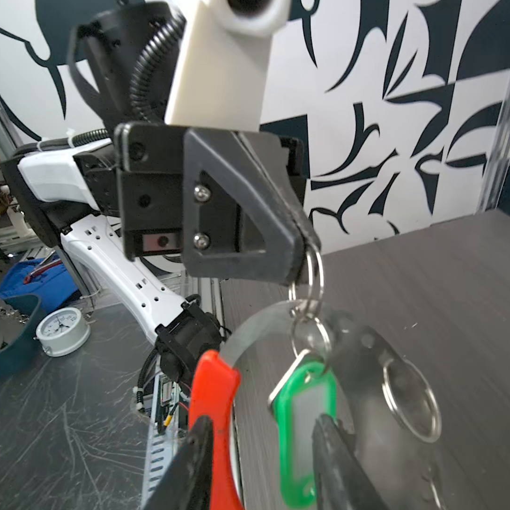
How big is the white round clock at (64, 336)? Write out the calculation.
True span ≈ 8.9 cm
Opposite edges: (52, 312), (72, 351)
Span in the image = √((72 − 52)² + (351 − 312)²) = 44 px
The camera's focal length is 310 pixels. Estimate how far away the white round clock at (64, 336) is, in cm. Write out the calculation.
Distance = focal length × true span ÷ span in the image = 310 × 8.9 ÷ 44 = 62.7 cm
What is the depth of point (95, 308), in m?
0.706
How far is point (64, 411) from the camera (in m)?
0.522
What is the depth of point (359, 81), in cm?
63.4
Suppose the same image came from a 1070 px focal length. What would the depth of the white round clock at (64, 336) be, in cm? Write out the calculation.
Distance = focal length × true span ÷ span in the image = 1070 × 8.9 ÷ 44 = 216.4 cm
